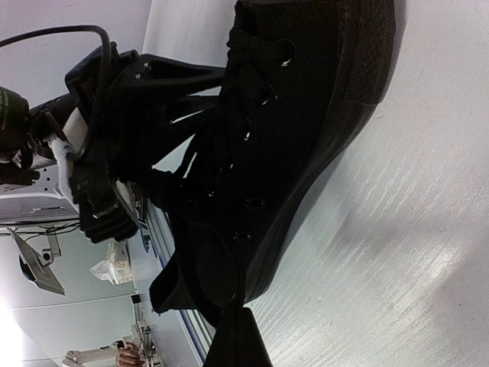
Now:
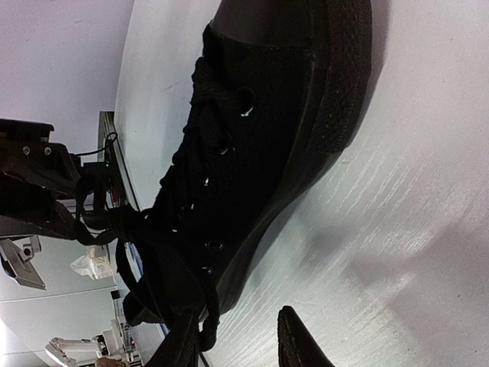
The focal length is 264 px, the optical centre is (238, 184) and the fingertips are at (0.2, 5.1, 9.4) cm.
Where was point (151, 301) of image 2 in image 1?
[181, 284]
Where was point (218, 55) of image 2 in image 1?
[250, 22]
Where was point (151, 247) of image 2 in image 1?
[182, 219]
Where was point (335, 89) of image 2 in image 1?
[367, 39]
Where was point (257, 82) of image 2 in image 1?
[295, 33]
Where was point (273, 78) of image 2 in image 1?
[310, 28]
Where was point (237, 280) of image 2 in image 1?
[271, 260]
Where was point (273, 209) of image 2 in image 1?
[313, 169]
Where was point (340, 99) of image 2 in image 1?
[372, 48]
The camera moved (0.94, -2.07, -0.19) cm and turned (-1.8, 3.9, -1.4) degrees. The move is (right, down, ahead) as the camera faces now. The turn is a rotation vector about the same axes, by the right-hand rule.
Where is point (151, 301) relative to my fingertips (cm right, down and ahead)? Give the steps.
Match in image 1: (181, 284)
Lens distortion: too large to triangulate
Depth by eye ≈ 13.0 cm
Right of the camera ≈ -4.8 cm
Down from the camera ≈ 6.5 cm
From the fingertips = (right, down, depth) − fingertips = (-4.8, 6.5, 13.0) − (0.2, 5.1, 9.4) = (-5.0, 1.4, 3.6) cm
Would the fingertips close on that exact spot? no
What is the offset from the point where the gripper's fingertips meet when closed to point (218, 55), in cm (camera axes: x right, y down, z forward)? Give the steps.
Match in image 1: (250, 22)
Lens distortion: too large to triangulate
Depth by eye ≈ 9.9 cm
Right of the camera ≈ -0.9 cm
Down from the camera ≈ -5.2 cm
From the fingertips = (right, down, depth) − fingertips = (-0.9, -5.2, 9.9) − (0.2, 5.1, 9.4) = (-1.1, -10.3, 0.5) cm
Would the fingertips close on that exact spot? no
